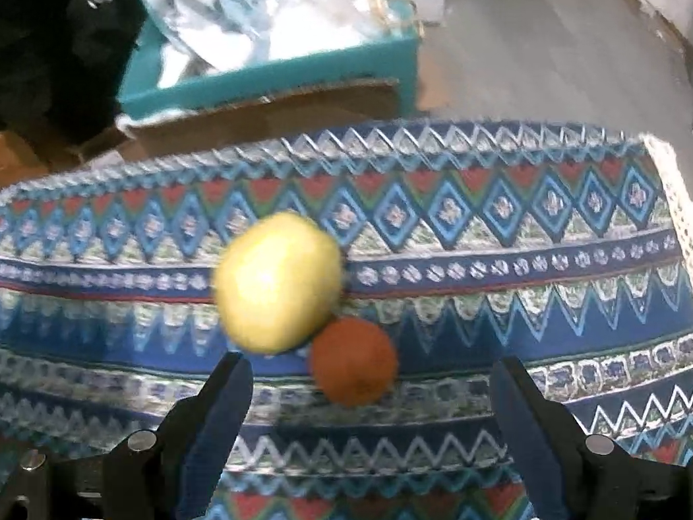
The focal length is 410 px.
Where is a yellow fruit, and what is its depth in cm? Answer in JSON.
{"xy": [279, 283], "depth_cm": 20.0}
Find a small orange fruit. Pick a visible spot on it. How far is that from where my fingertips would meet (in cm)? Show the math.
Where the fingertips would meet: at (372, 370), depth ≈ 12.9 cm
Small orange fruit: at (354, 363), depth ≈ 19.8 cm
Forward = object depth - fingertip depth = 19.8 - 12.9 = 6.9 cm
Right of the fingertips ≈ -0.8 cm
Down from the fingertips ≈ 1.6 cm
Distance = √(forward² + right² + down²) = √(6.9² + (-0.8)² + 1.6²) = 7.1 cm
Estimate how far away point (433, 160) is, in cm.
27.5
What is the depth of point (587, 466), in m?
0.066
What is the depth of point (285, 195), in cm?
27.3
